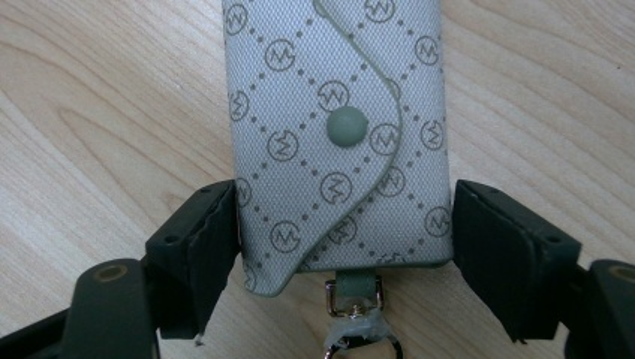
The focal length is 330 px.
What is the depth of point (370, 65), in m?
0.079
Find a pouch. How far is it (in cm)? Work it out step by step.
Location: (336, 135)
Opposite edges: (233, 148), (446, 137)
Size in pixels = √((446 - 233)² + (148 - 137)²) = 213 px
True size ≈ 5.3 cm
Distance = focal length × true size / size in pixels = 330 × 5.3 / 213 = 8.2 cm
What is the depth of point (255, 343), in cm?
11.4
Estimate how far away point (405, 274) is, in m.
0.110
